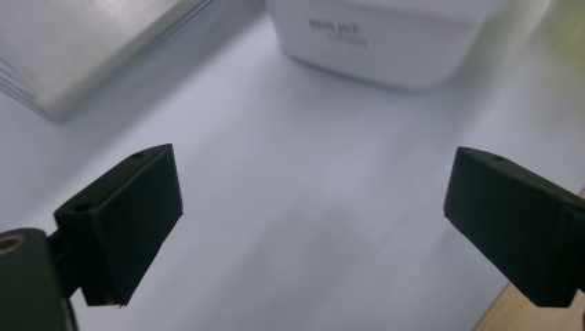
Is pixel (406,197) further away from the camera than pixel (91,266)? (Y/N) Y.
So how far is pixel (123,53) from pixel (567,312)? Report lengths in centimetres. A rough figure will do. Approx. 27 centimeters.
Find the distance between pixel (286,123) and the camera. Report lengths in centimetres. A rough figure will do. Approx. 17 centimeters.
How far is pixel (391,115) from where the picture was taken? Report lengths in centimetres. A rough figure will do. Approx. 16 centimeters.
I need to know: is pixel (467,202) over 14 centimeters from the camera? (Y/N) N.
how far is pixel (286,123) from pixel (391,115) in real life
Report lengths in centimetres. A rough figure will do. Approx. 6 centimeters.
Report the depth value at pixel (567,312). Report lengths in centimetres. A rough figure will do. Approx. 12 centimeters.
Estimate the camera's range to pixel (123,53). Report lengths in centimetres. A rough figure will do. Approx. 20 centimeters.
